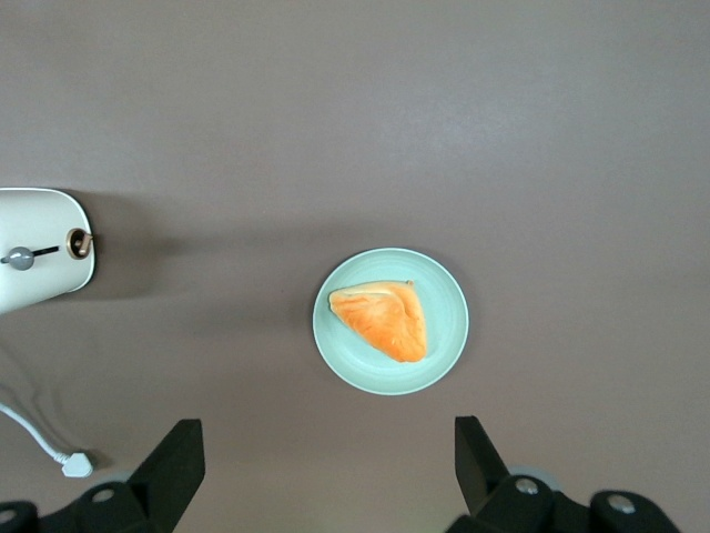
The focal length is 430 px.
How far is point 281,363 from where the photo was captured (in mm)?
595

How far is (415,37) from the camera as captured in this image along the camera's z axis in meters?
0.498

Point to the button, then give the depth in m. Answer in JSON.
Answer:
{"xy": [19, 259], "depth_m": 0.431}

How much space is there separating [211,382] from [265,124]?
362mm

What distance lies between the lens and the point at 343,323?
22.35 inches

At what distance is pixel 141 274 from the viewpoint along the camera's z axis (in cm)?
57.5

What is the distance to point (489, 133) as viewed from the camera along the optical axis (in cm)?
51.7

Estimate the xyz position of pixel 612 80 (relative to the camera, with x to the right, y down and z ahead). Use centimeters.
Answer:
(29.8, -22.0, 49.8)

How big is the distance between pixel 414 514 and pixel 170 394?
40.4 cm

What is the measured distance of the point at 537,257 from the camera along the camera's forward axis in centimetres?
54.7

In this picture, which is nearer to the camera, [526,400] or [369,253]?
[369,253]

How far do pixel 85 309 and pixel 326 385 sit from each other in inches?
13.86

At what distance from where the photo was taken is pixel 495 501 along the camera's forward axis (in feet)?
0.301

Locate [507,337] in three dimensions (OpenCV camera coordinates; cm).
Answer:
(19.8, 9.3, 57.2)

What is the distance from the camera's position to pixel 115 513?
0.286ft

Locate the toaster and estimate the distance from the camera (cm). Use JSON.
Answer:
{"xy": [39, 279], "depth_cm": 46.7}

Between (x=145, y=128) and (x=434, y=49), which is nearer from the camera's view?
(x=434, y=49)

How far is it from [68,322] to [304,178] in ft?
1.294

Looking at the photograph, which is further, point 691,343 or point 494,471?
point 691,343
